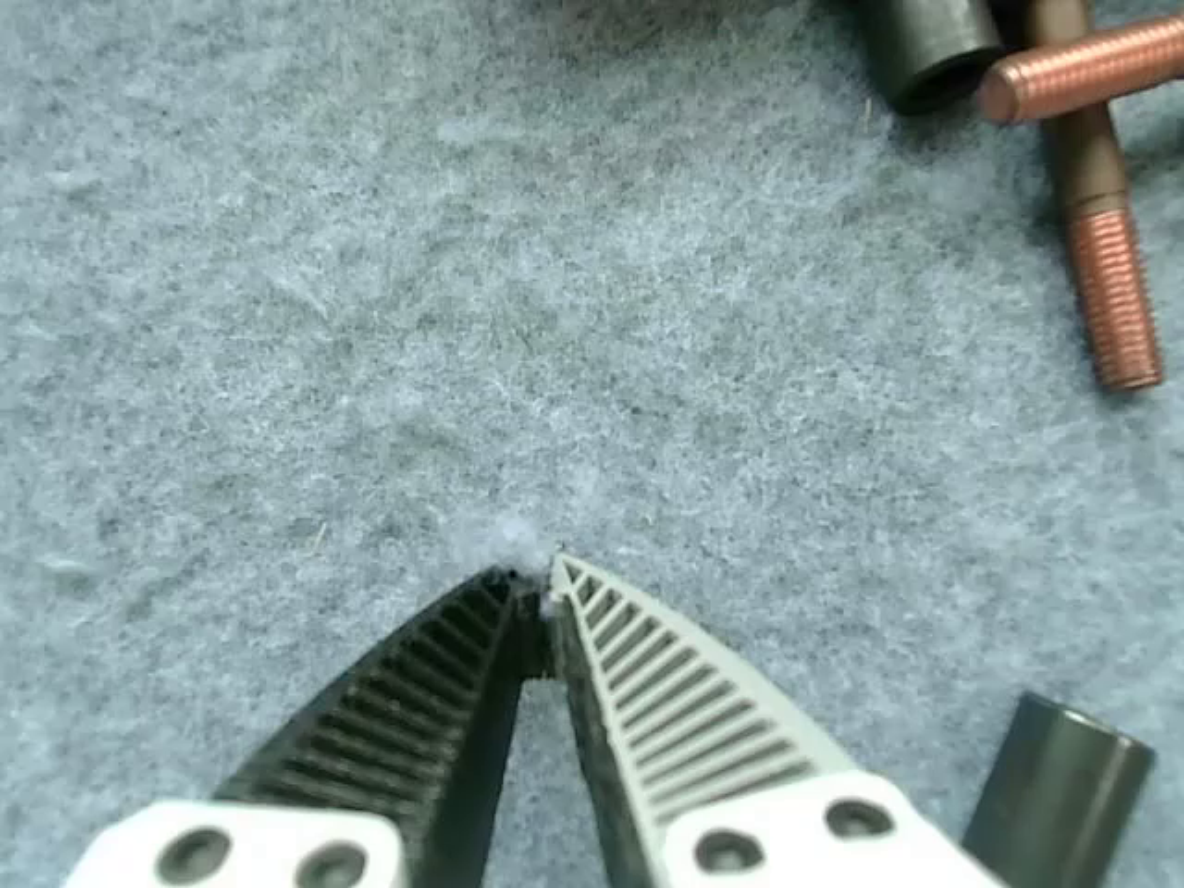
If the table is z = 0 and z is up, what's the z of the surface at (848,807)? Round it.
Its height is 6 cm.
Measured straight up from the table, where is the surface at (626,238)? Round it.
It's 0 cm up.
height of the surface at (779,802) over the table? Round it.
Its height is 6 cm.
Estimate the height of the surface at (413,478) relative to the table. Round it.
Its height is 0 cm.
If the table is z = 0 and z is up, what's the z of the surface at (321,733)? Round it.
Its height is 5 cm.
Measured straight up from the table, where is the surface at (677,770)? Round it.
Its height is 5 cm.
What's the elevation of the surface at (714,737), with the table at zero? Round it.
It's 5 cm up.
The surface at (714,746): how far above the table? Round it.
Its height is 5 cm.
